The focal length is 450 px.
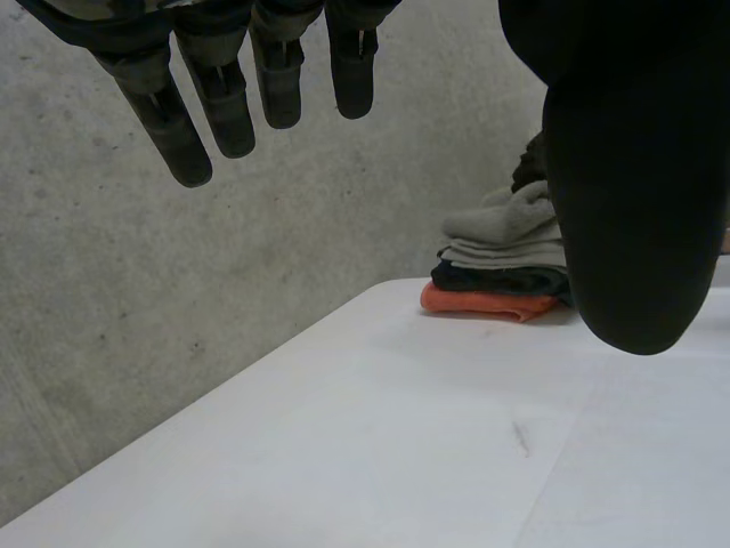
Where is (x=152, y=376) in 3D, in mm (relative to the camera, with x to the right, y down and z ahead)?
(-314, 144, 654)

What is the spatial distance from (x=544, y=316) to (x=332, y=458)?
0.326 meters

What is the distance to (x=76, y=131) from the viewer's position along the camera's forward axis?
0.599m

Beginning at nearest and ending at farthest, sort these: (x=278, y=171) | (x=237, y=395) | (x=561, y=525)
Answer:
(x=561, y=525)
(x=237, y=395)
(x=278, y=171)

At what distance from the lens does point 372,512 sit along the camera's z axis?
355 mm

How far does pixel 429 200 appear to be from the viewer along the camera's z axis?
3.837ft

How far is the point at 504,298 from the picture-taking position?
0.593 m

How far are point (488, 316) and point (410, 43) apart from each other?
2.711 ft

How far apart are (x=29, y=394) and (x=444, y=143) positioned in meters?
1.064

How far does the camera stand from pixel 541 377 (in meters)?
0.458

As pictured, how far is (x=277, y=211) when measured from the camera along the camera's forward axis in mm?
829

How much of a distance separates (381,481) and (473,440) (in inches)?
3.52

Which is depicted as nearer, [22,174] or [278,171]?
[22,174]

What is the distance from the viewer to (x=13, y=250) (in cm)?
54.4

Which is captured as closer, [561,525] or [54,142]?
[561,525]

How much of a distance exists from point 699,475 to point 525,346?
0.238m

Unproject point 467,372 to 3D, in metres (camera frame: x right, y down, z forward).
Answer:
(0.115, 0.108, 0.510)

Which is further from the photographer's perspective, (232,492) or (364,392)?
(364,392)

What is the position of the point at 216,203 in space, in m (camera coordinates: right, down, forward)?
(-0.248, -0.123, 0.741)

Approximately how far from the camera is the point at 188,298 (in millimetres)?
701

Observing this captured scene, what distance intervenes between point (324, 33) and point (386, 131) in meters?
0.248

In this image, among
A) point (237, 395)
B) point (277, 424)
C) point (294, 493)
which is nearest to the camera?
point (294, 493)

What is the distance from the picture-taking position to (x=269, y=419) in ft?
1.827
